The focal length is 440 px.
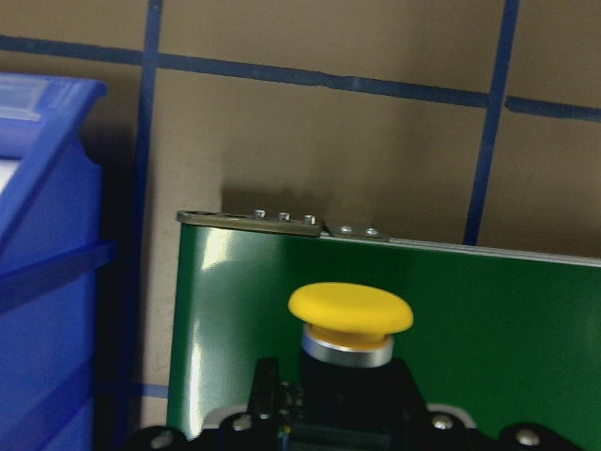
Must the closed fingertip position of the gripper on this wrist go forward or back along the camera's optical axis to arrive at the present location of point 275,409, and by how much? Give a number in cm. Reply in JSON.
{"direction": "back", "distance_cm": 2.3}

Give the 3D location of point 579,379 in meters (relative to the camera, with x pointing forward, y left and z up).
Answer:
(0.255, -0.163, -0.089)

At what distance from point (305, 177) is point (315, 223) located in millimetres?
67

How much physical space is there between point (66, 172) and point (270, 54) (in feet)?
0.496

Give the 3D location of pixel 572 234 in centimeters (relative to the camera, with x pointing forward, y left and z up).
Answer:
(31.4, -19.4, -0.5)

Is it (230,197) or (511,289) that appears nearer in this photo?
(511,289)

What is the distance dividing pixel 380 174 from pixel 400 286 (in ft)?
0.306

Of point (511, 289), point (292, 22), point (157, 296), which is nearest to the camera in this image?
point (511, 289)

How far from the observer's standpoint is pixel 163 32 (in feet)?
0.970

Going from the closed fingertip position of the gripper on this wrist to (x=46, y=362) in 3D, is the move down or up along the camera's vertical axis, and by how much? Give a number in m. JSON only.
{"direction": "down", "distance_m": 0.020}

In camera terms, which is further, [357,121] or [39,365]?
[357,121]

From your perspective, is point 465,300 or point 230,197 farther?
point 230,197

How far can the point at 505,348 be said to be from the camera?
0.253m

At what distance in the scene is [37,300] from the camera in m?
0.232

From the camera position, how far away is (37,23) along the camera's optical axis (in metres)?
0.295

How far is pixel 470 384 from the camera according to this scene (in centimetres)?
25.5

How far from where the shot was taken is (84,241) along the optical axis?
0.281m

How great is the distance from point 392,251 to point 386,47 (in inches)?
5.76

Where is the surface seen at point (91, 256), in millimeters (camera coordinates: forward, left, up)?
(270, 131, -18)

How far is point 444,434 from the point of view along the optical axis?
107mm

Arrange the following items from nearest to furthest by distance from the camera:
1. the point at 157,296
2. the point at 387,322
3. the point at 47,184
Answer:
the point at 387,322 < the point at 47,184 < the point at 157,296

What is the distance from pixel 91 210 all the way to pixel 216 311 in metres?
0.114

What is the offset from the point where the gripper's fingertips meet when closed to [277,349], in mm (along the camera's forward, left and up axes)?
(92, 27, -14)

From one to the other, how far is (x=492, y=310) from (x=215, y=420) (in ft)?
0.601

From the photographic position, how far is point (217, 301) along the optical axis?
0.249m

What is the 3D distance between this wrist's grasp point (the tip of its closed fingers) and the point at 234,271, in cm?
10.6

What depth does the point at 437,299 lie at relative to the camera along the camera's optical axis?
0.249m
